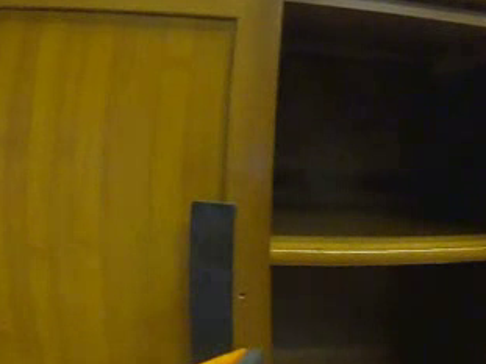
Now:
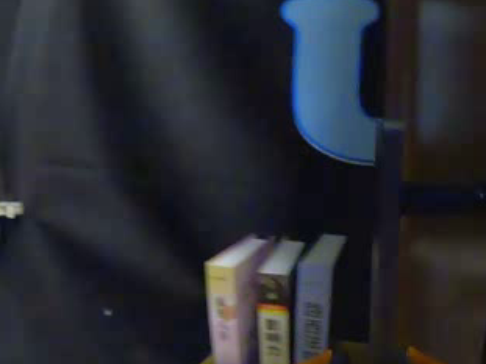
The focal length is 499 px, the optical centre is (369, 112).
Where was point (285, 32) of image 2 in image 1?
out of view
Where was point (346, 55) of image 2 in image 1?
hidden
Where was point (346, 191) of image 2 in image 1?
hidden
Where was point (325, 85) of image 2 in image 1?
hidden
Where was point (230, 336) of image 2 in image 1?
out of view
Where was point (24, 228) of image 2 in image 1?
out of view
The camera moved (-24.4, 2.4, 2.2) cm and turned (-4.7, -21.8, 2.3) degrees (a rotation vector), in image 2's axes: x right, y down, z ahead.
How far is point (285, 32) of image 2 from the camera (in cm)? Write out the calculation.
In image 1: out of view, so can't triangulate
Depth ≈ 81.8 cm
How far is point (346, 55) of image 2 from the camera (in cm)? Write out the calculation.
In image 1: hidden, so can't triangulate
Depth ≈ 82.1 cm
